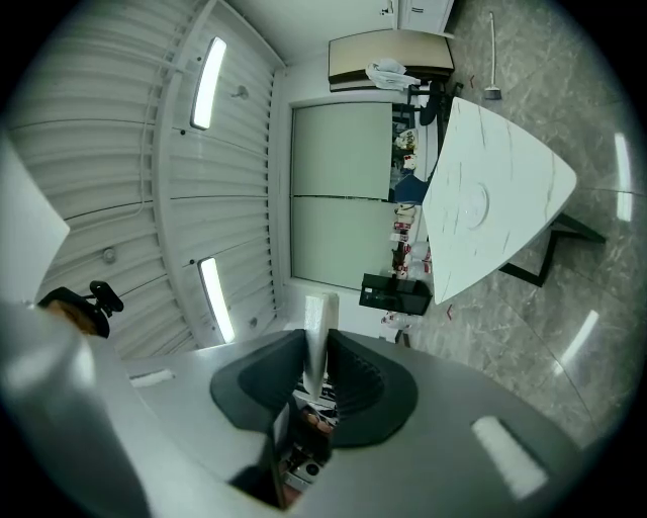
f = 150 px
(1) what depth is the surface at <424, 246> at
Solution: 2.06 metres.
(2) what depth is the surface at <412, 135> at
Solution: 2.00 metres.
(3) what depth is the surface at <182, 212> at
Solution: 1.38 metres.
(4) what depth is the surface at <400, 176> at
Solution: 2.43 metres.
